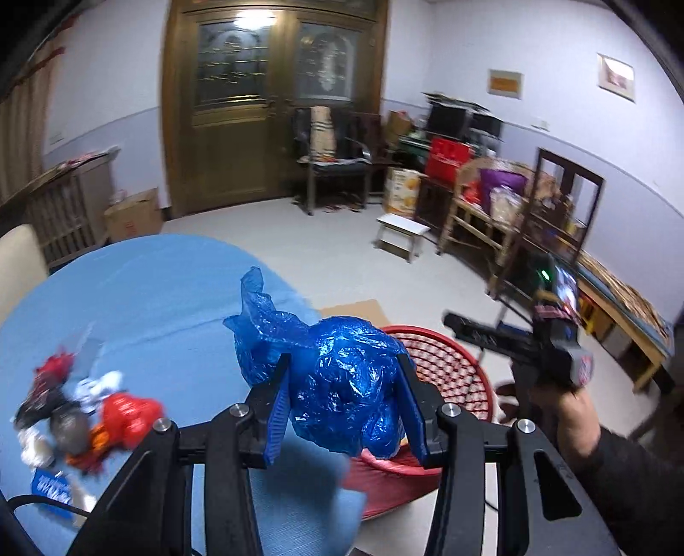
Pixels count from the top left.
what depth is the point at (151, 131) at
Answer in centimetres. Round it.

About 158 cm

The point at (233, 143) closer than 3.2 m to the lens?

Yes

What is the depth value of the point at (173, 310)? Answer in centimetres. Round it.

About 36 cm

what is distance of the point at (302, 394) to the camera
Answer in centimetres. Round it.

About 11 cm

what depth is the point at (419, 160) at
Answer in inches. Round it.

About 98 in

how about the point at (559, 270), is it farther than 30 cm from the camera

No

